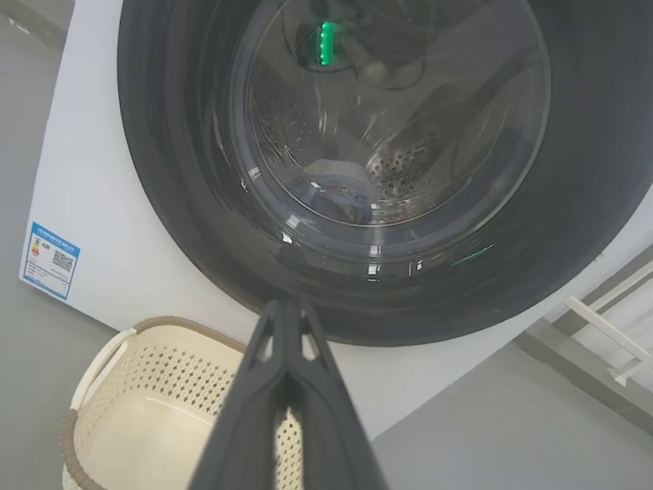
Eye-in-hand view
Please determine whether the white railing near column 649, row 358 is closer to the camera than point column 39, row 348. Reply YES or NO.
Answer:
NO
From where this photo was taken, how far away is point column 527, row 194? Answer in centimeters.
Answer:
Approx. 38.1 centimeters
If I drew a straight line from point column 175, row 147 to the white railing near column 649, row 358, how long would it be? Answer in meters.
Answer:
Approx. 1.965 meters
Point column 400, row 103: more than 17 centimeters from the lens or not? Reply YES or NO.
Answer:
YES
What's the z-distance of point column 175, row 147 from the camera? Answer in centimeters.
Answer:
Approx. 37.3 centimeters
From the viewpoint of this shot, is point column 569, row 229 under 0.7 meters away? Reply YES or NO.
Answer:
YES
